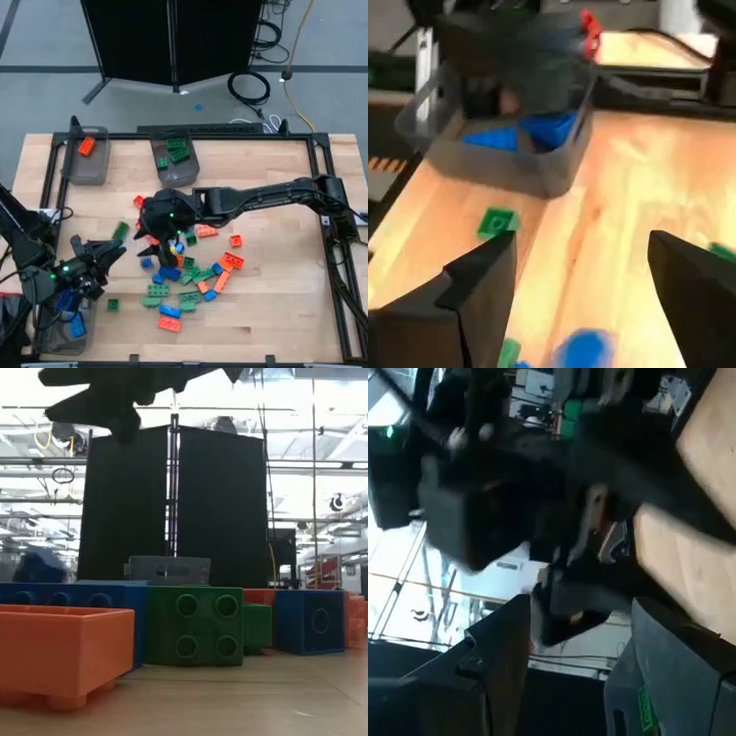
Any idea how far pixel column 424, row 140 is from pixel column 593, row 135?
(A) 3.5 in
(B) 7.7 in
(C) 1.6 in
(B)
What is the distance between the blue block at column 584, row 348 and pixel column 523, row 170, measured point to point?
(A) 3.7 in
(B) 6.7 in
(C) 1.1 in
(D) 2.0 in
(B)
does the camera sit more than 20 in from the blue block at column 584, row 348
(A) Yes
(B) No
(B)
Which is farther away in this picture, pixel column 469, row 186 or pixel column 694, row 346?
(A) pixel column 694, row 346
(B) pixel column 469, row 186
(B)
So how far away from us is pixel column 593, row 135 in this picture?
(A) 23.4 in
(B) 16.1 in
(B)
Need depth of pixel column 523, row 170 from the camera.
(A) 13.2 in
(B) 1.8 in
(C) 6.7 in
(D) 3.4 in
(A)
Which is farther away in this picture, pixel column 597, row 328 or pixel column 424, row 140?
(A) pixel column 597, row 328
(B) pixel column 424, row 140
(B)
